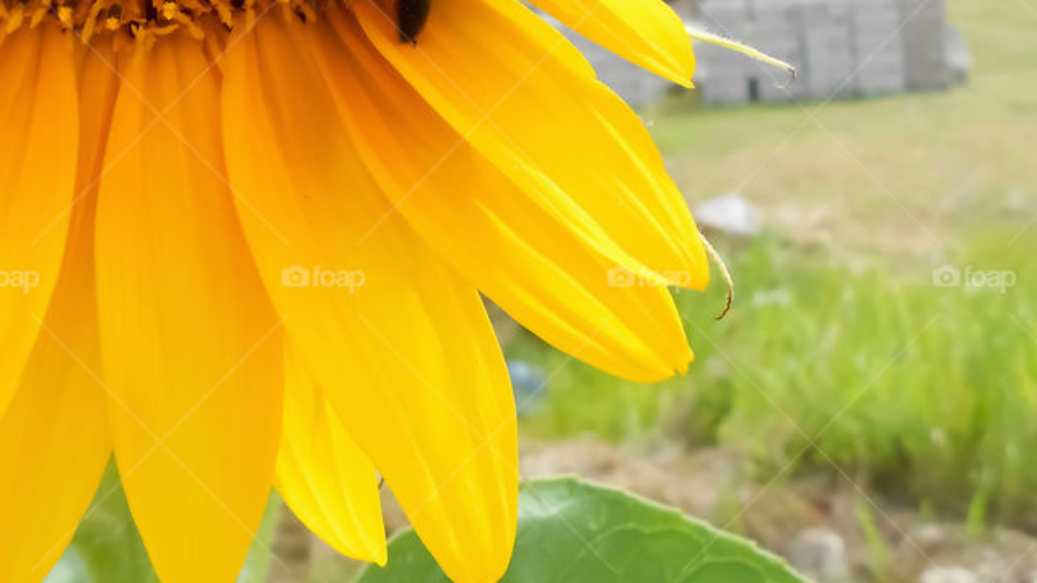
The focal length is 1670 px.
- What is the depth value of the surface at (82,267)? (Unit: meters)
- 0.173 m
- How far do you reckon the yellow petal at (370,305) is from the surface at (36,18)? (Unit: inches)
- 1.9 in
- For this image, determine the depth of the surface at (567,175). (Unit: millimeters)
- 165 mm
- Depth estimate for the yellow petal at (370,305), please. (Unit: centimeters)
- 16.6 cm
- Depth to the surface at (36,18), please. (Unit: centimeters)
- 17.9 cm
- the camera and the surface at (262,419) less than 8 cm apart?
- no
